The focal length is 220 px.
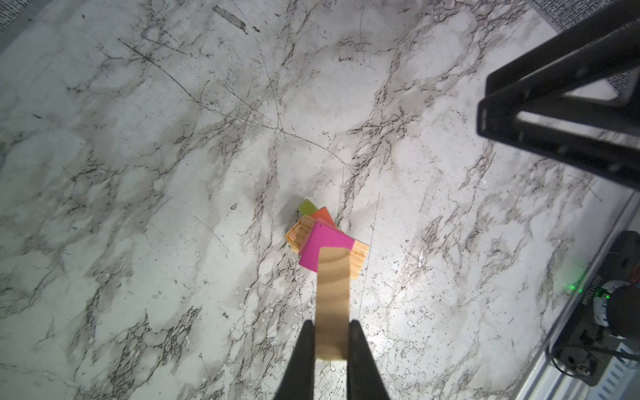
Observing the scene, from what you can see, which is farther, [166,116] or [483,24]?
[483,24]

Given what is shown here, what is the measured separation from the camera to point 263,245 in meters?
0.26

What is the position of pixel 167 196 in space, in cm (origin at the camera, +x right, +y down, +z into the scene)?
(-18.2, -0.9, 25.1)

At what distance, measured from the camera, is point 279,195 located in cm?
26.4

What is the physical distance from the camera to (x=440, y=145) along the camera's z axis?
289 millimetres

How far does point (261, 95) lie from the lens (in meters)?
0.26

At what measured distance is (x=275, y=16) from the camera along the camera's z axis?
0.877ft

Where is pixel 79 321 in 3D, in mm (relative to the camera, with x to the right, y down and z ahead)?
(-267, 116, 239)

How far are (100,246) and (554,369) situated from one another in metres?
0.58

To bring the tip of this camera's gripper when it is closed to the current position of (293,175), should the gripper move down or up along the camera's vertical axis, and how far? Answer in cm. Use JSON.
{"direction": "up", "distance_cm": 8.4}

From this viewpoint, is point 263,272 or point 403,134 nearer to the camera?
point 263,272

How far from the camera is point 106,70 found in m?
0.25

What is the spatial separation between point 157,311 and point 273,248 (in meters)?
0.14

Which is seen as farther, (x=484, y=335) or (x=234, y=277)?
(x=484, y=335)

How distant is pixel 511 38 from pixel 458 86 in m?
0.10

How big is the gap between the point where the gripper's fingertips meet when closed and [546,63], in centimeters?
16.3

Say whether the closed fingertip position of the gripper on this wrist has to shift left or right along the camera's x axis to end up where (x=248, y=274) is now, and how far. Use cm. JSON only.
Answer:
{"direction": "left", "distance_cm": 9.3}

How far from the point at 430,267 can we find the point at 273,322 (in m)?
0.20

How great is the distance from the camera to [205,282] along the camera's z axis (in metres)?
0.25

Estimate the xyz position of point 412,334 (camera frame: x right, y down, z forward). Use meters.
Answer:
(0.103, 0.151, 0.280)

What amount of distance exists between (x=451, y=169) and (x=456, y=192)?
2.9 cm

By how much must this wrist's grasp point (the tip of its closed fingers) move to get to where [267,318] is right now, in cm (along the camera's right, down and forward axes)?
(-7.2, 7.2, 16.6)

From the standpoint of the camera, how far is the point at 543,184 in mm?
304

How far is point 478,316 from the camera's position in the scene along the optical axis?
290mm

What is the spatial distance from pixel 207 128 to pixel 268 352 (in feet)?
0.83
